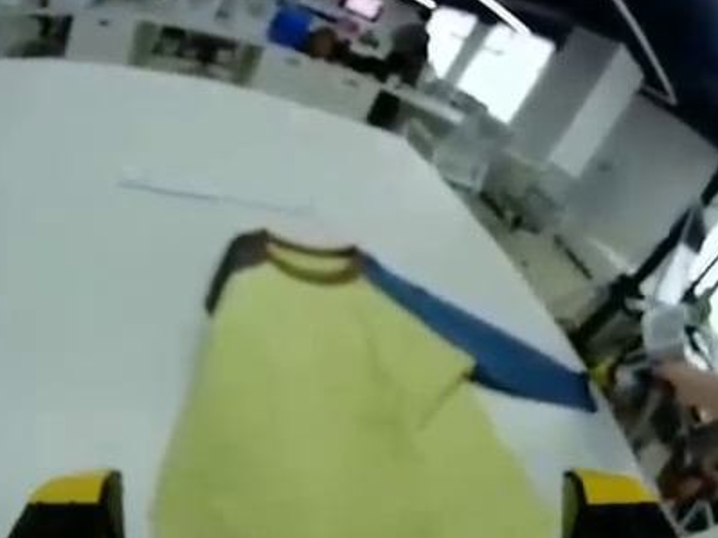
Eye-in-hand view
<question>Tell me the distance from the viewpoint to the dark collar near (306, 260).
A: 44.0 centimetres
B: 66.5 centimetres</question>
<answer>A: 44.0 centimetres</answer>
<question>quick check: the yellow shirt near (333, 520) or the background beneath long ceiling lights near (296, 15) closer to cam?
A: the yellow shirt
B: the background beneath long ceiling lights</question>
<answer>A: the yellow shirt</answer>
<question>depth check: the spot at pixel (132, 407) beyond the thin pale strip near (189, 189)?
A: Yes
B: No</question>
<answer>B: No</answer>
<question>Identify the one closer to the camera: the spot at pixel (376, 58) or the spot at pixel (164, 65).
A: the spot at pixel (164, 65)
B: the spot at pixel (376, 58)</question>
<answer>B: the spot at pixel (376, 58)</answer>
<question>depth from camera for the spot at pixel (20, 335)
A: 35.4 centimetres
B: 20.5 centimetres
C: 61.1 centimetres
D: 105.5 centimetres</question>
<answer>B: 20.5 centimetres</answer>
